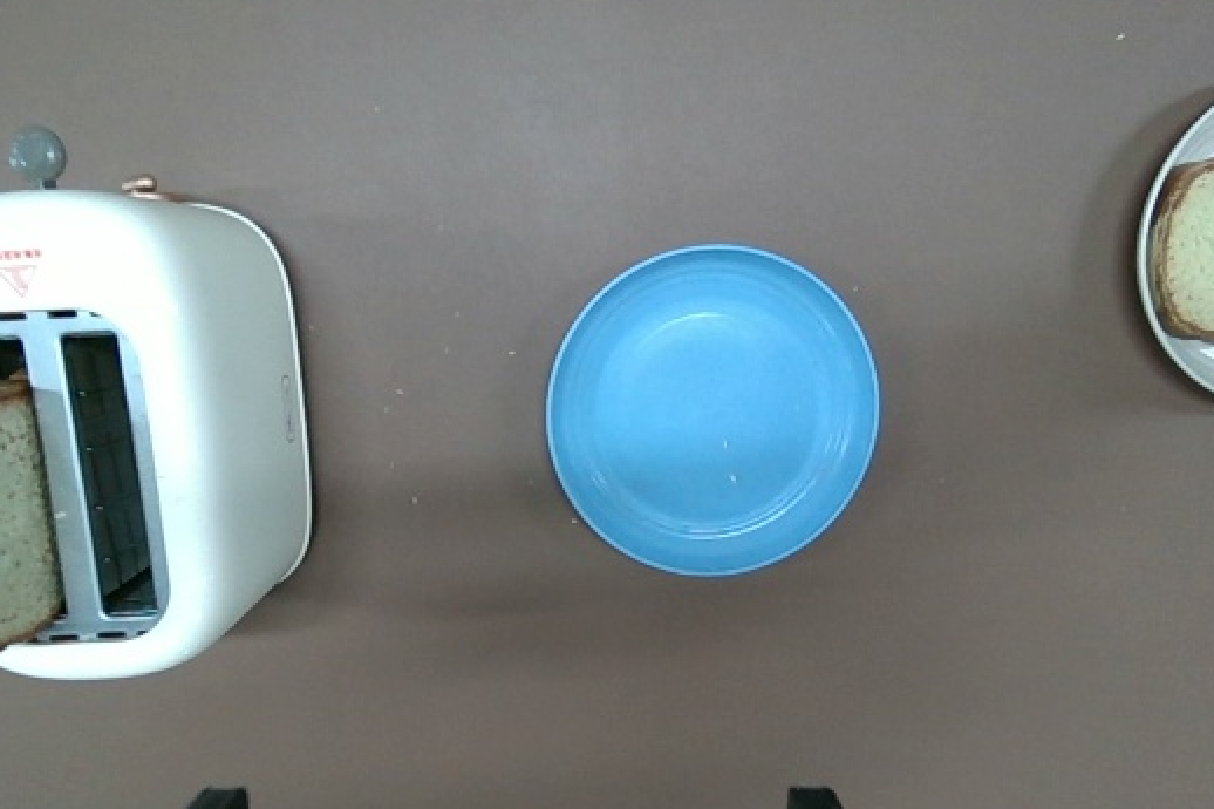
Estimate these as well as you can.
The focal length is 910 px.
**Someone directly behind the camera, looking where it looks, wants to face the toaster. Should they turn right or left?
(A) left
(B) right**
A

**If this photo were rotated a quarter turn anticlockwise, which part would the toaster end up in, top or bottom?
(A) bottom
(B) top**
A

